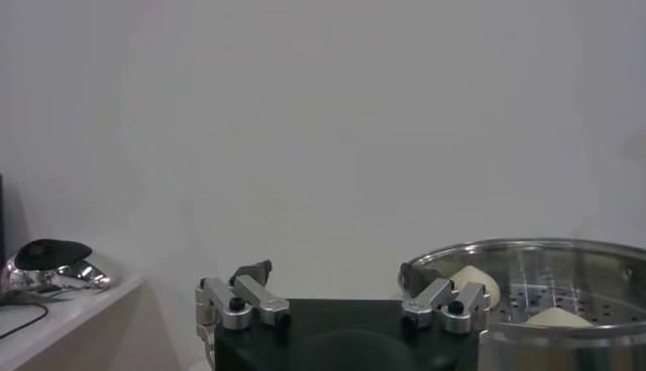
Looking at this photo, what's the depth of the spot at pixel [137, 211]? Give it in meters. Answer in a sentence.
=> The spot at pixel [137, 211] sits 0.685 meters from the camera.
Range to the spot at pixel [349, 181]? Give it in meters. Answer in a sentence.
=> The distance between the lens and the spot at pixel [349, 181] is 0.693 meters.
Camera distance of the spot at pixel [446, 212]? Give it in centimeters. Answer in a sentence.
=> The estimated depth of the spot at pixel [446, 212] from the camera is 71.4 centimeters.
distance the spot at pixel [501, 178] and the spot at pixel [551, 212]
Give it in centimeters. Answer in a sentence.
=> The direct distance between the spot at pixel [501, 178] and the spot at pixel [551, 212] works out to 14.1 centimeters.
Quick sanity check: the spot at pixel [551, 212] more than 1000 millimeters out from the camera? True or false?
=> false
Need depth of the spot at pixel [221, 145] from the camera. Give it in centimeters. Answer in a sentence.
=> The spot at pixel [221, 145] is at a depth of 67.1 centimeters.
